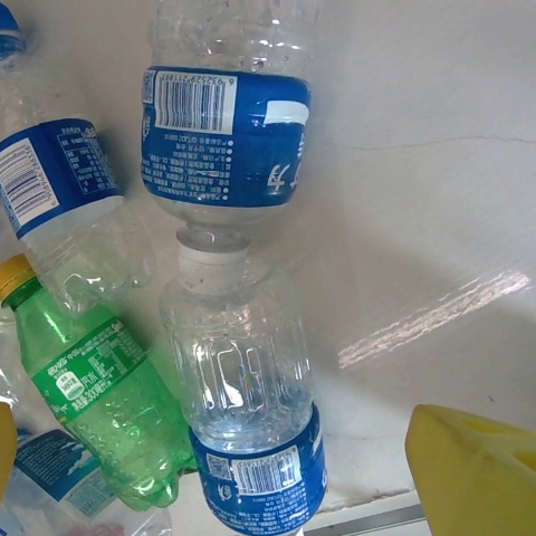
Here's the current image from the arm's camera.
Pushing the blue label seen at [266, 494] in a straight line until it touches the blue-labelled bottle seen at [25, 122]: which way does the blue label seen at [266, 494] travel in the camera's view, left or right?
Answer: left
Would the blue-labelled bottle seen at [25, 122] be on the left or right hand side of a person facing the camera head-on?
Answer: right
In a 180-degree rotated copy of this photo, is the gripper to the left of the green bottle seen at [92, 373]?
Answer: yes
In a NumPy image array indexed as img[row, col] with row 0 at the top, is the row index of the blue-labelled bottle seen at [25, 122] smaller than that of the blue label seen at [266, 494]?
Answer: yes
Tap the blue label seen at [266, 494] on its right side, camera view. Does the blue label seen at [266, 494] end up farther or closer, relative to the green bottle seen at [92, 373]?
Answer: closer
